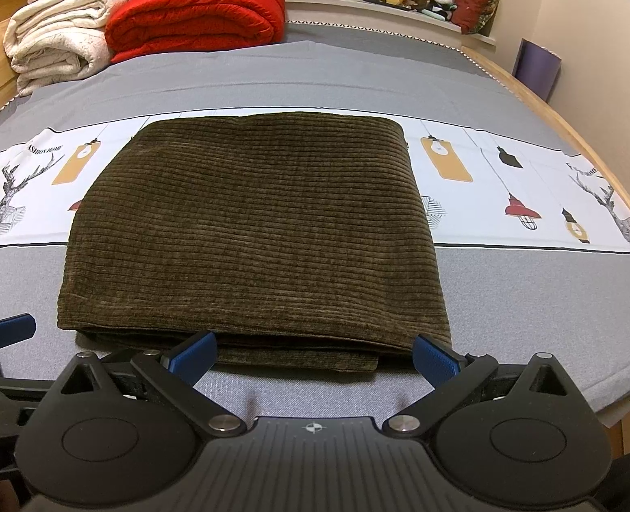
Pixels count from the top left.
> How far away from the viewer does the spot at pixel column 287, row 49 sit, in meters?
0.769
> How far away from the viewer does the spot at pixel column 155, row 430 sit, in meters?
0.050
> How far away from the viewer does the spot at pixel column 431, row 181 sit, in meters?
0.434
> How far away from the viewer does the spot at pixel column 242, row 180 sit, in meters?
0.328
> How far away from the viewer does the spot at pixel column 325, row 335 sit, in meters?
0.226
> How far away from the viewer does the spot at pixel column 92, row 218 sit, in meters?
0.262
